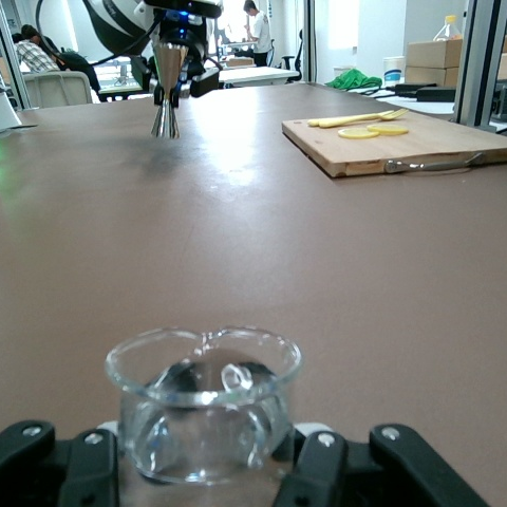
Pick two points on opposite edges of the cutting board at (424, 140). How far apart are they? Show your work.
Physical span ≈ 25.3 cm
Edge pixels: (301, 149), (499, 135)
Span in the image = √((499 - 301)² + (149 - 135)²) = 198 px
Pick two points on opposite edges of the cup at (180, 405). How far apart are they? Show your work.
Physical span ≈ 5.2 cm
Edge pixels: (120, 407), (290, 404)
Span in the image = √((290 - 120)² + (407 - 404)²) = 170 px
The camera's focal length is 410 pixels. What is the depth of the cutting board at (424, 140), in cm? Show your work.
Distance from the camera = focal length × physical span / span in the image = 410 × 25.3 / 198 = 52.4 cm
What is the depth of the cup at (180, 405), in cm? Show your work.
Distance from the camera = focal length × physical span / span in the image = 410 × 5.2 / 170 = 12.5 cm
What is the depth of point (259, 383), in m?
0.149
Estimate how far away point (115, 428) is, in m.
0.129
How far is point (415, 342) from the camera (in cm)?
19.9
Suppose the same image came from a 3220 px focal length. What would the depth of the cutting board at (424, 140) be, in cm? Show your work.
Distance from the camera = focal length × physical span / span in the image = 3220 × 25.3 / 198 = 411.4 cm
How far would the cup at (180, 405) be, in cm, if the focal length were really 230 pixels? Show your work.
Distance from the camera = focal length × physical span / span in the image = 230 × 5.2 / 170 = 7.0 cm
